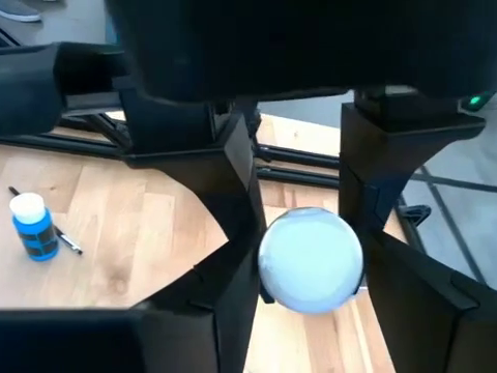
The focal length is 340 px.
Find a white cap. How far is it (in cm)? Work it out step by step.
Pixel: (312, 260)
Edges: (311, 207), (311, 313)
Span in pixels = 313 - 207 = 106 px
Real span ~ 2.7 cm
Depth = focal length * real span / span in pixels = 340 * 2.7 / 106 = 8.7 cm
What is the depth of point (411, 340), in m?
0.075
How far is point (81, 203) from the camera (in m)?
0.474
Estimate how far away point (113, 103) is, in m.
0.094
